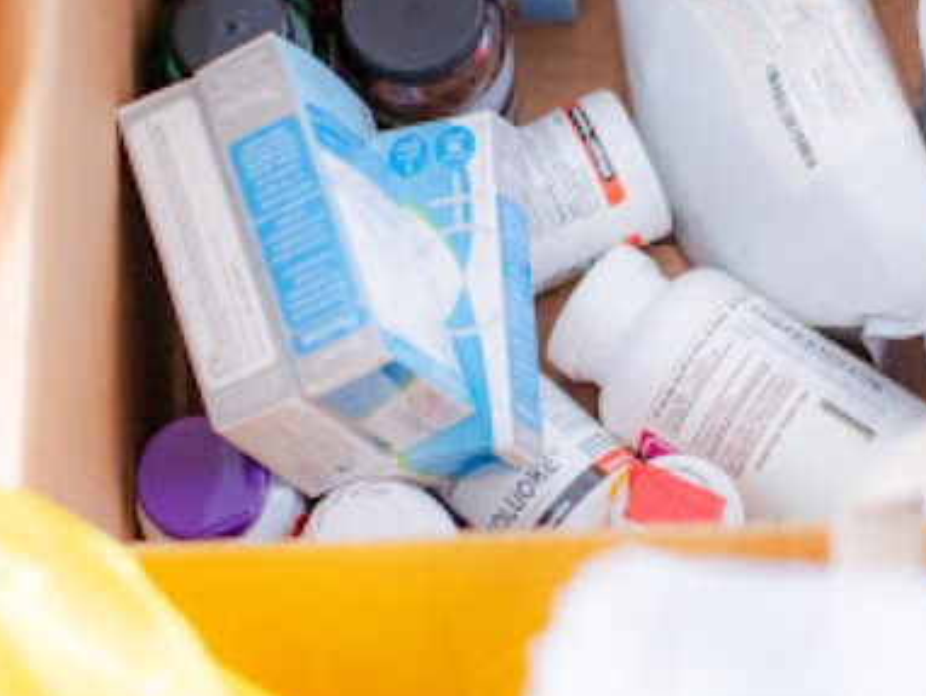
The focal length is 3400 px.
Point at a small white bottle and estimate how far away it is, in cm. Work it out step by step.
Location: (728, 384)
Edge pixels: (568, 301), (873, 447)
Size in the image = sqrt((873 - 568)**2 + (447 - 301)**2) = 338 px
Physical size ~ 10.9 cm
Distance from the camera = focal length * physical size / size in the image = 3400 * 10.9 / 338 = 109.6 cm
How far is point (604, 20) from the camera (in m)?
1.203
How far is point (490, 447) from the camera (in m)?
1.072
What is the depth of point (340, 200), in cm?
102.7
